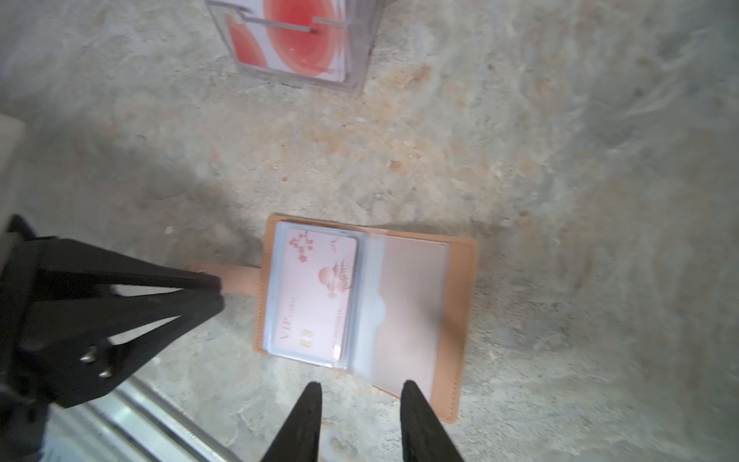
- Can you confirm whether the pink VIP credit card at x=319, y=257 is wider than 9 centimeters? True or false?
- false
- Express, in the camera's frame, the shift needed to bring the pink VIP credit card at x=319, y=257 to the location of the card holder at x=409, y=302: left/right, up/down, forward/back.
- right 6.3 centimeters / down 2.8 centimeters / back 1.5 centimeters
